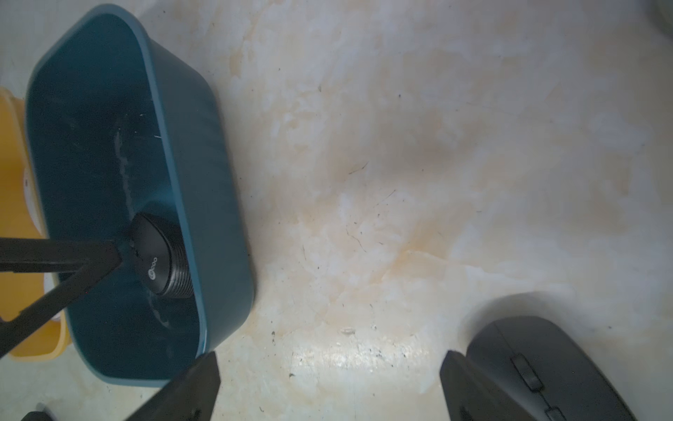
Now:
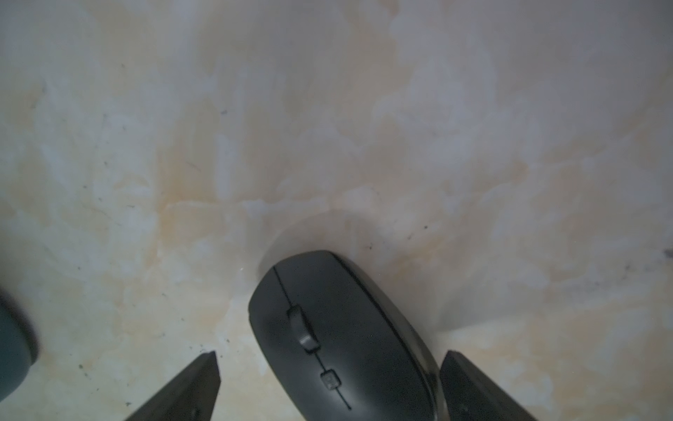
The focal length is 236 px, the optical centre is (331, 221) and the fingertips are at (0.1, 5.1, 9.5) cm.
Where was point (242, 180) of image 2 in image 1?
[473, 252]
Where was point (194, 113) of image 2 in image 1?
[457, 206]
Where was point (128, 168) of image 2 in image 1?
[392, 222]
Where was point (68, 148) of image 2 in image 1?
[358, 200]
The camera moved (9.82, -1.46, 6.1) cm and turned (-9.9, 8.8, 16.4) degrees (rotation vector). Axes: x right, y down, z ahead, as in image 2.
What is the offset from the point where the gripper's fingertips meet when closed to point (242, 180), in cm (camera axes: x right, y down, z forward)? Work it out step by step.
Same point in image 1: (473, 252)
Lens distortion: small
Without the rotation = (473, 252) rotated by (9.9, -8.8, -16.4) degrees = (426, 177)
Disparity in x = 426 − 242 = 184 px
Pixels from centre = 426 − 331 = 95 px
Depth = (focal length × move right − pixels from centre × move ahead) ÷ disparity = (236 × 9.82 − 95 × 6.1) ÷ 184 = (2317.52 − 579.5) ÷ 184 = 1738.02 ÷ 184 = 9.4 cm
Right of the camera = (x − centre x) × depth ÷ focal length = (242 − 331) × 9.4 ÷ 236 = -3.5 cm
Down from the camera = (y − centre y) × depth ÷ focal length = (180 − 221) × 9.4 ÷ 236 = -1.6 cm
Offset = (right, down, depth) − fingertips = (-3.5, -1.6, 9.4) − (0.1, 5.1, 9.5) = (-3.6, -6.7, -0.1) cm
Between the fingers? no
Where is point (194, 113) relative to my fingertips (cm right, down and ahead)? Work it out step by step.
Same point in image 1: (457, 206)
Lens distortion: small
Without the rotation = (457, 206) rotated by (9.9, -8.8, -16.4) degrees = (403, 138)
Disparity in x = 403 − 194 = 209 px
Pixels from centre = 403 − 331 = 72 px
Depth = (focal length × move right − pixels from centre × move ahead) ÷ disparity = (236 × 9.82 − 72 × 6.1) ÷ 209 = (2317.52 − 439.2) ÷ 209 = 1878.32 ÷ 209 = 9.0 cm
Right of the camera ≈ -5.2 cm
Down from the camera ≈ -3.8 cm
Offset = (right, down, depth) − fingertips = (-5.2, -3.8, 9.0) − (0.1, 5.1, 9.5) = (-5.3, -8.9, -0.5) cm
Between the fingers? no
